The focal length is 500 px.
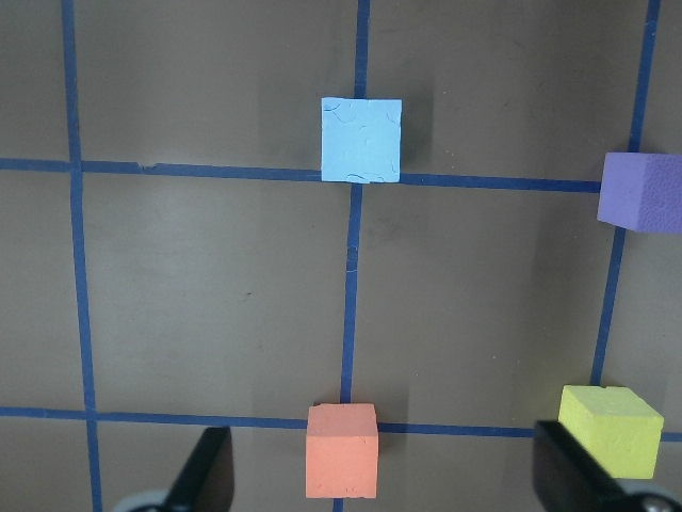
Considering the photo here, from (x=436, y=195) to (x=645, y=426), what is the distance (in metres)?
0.260

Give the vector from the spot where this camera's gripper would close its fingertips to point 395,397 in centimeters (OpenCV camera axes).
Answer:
(3.9, 7.8, 31.5)

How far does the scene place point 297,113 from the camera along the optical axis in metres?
0.422

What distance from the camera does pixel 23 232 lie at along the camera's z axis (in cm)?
44.4

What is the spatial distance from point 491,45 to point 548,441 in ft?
1.188

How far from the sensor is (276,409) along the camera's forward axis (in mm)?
478

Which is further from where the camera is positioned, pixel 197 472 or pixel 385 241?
pixel 385 241

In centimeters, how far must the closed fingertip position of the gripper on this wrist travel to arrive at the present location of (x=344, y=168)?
24.7

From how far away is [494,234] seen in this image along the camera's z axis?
1.453 ft

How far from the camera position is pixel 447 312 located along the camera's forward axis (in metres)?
0.458

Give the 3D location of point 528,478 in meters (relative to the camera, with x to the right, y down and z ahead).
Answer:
(0.184, 0.221, 0.492)

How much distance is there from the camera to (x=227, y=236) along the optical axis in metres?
0.444

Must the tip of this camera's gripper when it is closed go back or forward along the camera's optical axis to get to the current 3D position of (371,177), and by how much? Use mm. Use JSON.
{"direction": "forward", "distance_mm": 215}

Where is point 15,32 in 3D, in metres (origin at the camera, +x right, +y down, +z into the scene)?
(-0.274, -0.187, 0.410)

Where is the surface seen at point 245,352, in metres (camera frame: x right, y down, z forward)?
(-0.092, 0.091, 0.466)

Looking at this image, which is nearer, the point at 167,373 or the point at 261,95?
the point at 261,95

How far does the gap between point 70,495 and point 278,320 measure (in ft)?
0.937

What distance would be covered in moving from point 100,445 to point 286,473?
185mm

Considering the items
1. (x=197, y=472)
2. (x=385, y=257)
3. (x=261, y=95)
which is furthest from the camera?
(x=385, y=257)

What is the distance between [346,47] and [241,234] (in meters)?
0.183

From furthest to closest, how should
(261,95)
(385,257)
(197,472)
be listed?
(385,257) → (261,95) → (197,472)

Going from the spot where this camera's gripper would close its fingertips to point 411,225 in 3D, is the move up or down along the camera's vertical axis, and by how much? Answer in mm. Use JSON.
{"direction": "up", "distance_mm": 85}

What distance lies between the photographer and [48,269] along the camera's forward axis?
0.451 m

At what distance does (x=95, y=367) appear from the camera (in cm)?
47.0

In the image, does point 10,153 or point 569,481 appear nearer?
point 569,481

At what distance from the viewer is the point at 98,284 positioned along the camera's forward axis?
17.84 inches

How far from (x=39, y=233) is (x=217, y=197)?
16.5cm
